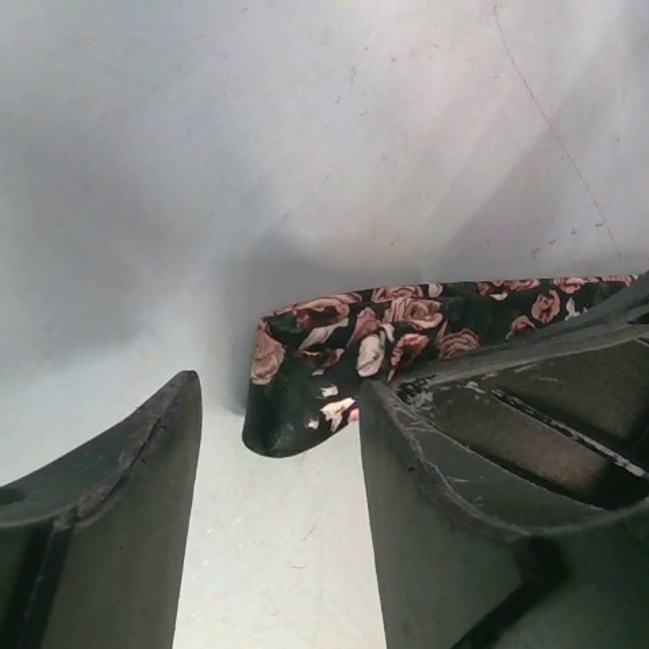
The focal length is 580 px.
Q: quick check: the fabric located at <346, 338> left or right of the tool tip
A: right
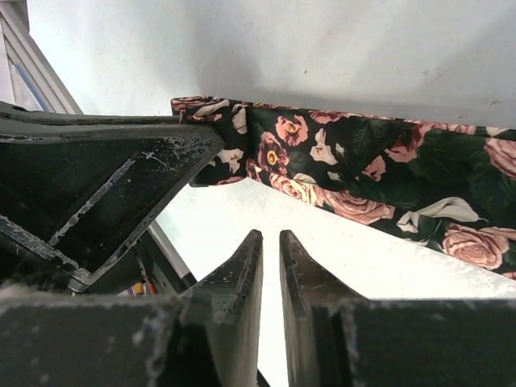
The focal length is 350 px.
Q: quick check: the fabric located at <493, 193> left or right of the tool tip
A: right
